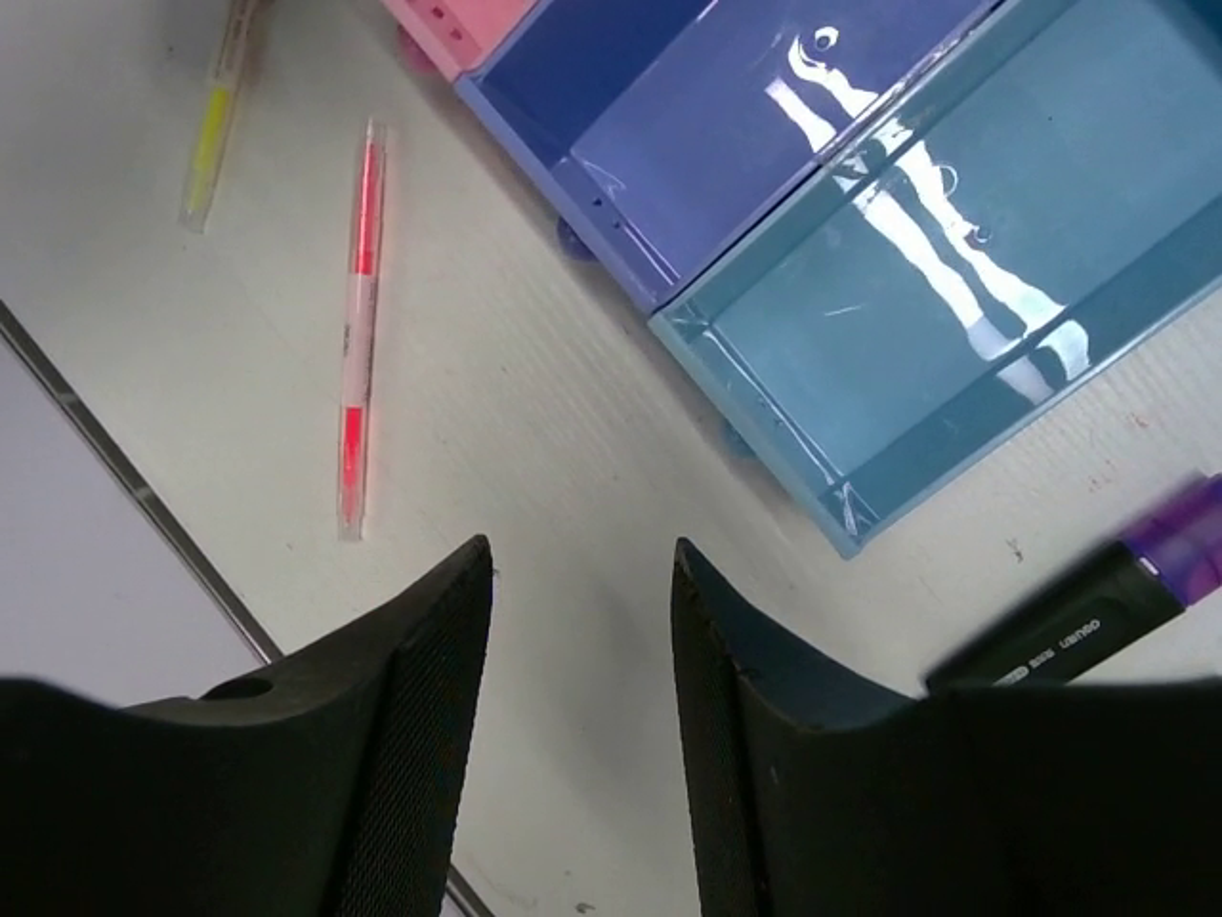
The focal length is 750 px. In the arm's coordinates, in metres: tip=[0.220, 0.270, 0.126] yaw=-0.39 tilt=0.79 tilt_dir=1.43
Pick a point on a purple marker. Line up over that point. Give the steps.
Purple marker: at (1159, 568)
Going straight down, the gripper lands at: (674, 478)
Gap right in the picture ~ 0.144 m
Gap up in the picture ~ -0.018 m
Picture right, in the arm's axes = (cos(yaw), sin(yaw)) = (cos(-0.39), sin(-0.39)) = (0.925, -0.380)
Picture up, in the arm's axes = (-sin(yaw), cos(yaw)) = (0.380, 0.925)
Move = gap right * picture right + gap up * picture up = 0.144 * (0.925, -0.380) + (-0.018) * (0.380, 0.925) = (0.126, -0.071) m
Target = tip + move = (0.220, 0.270) + (0.126, -0.071) = (0.346, 0.199) m
Distance to move = sqrt(0.126**2 + (-0.071)**2) = 0.145 m
Already lined up (within 0.02 m)? 0.145 >= 0.02, so no
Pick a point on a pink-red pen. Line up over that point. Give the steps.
Pink-red pen: at (371, 172)
Going straight down, the gripper lands at: (674, 478)
Gap right in the picture ~ -0.111 m
Gap up in the picture ~ 0.107 m
Picture right, in the arm's axes = (cos(yaw), sin(yaw)) = (cos(-0.39), sin(-0.39)) = (0.925, -0.380)
Picture up, in the arm's axes = (-sin(yaw), cos(yaw)) = (0.380, 0.925)
Move = gap right * picture right + gap up * picture up = -0.111 * (0.925, -0.380) + 0.107 * (0.380, 0.925) = (-0.062, 0.141) m
Target = tip + move = (0.220, 0.270) + (-0.062, 0.141) = (0.158, 0.411) m
Distance to move = sqrt((-0.062)**2 + 0.141**2) = 0.154 m
Already lined up (within 0.02 m)? 0.154 >= 0.02, so no
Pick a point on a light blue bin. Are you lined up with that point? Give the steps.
Light blue bin: at (1020, 220)
Going straight down, the gripper lands at: (674, 478)
Gap right in the picture ~ 0.102 m
Gap up in the picture ~ 0.082 m
Picture right, in the arm's axes = (cos(yaw), sin(yaw)) = (cos(-0.39), sin(-0.39)) = (0.925, -0.380)
Picture up, in the arm's axes = (-sin(yaw), cos(yaw)) = (0.380, 0.925)
Move = gap right * picture right + gap up * picture up = 0.102 * (0.925, -0.380) + 0.082 * (0.380, 0.925) = (0.126, 0.037) m
Target = tip + move = (0.220, 0.270) + (0.126, 0.037) = (0.346, 0.307) m
Distance to move = sqrt(0.126**2 + 0.037**2) = 0.131 m
Lined up (within 0.02 m)? 0.131 >= 0.02, so no
